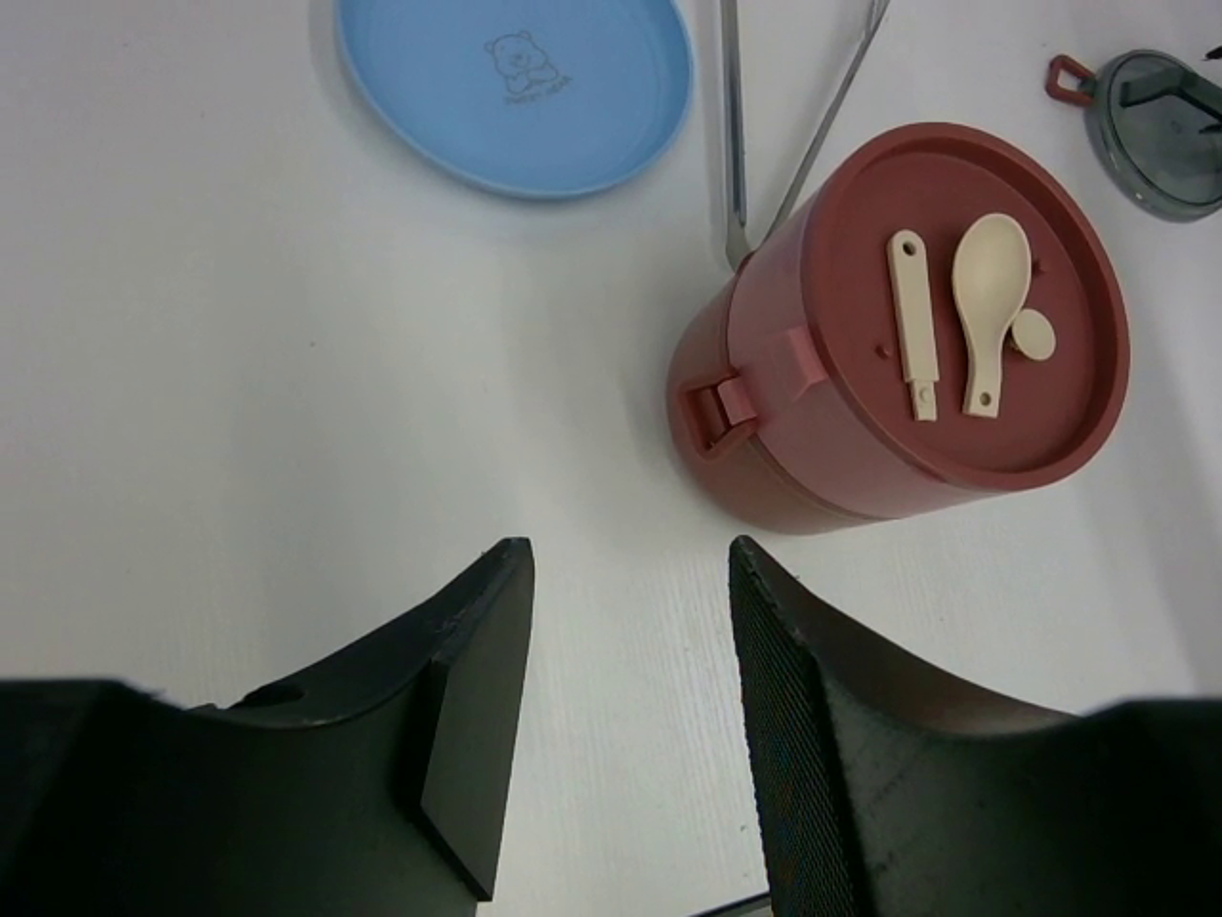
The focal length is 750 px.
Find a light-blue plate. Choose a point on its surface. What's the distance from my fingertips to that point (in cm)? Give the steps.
Where the fingertips would meet: at (625, 556), depth: about 14.9 cm
Light-blue plate: at (527, 96), depth: about 42.6 cm
Ahead = object depth - fingertip depth = 42.6 - 14.9 = 27.7 cm
Right of the fingertips: about -5.4 cm
Down from the fingertips: about -22.8 cm
Straight-line distance = sqrt(ahead^2 + right^2 + down^2) = sqrt(27.7^2 + (-5.4)^2 + (-22.8)^2) = 36.3 cm
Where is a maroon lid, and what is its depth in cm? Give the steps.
Pixel: (927, 180)
Edge pixels: (858, 153), (1076, 468)
Apparent span = sqrt((1076 - 858)^2 + (468 - 153)^2) = 383 px
Real span: about 14.1 cm
Depth = focal length * real span / apparent span = 750 * 14.1 / 383 = 27.6 cm
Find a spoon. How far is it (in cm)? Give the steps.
Pixel: (990, 276)
Edge pixels: (991, 214), (991, 417)
Apparent span = 417 - 214 = 203 px
Real span: about 7.6 cm
Depth = focal length * real span / apparent span = 750 * 7.6 / 203 = 28.1 cm
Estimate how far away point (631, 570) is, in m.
0.39
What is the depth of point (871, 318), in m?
0.27
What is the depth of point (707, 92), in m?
0.47
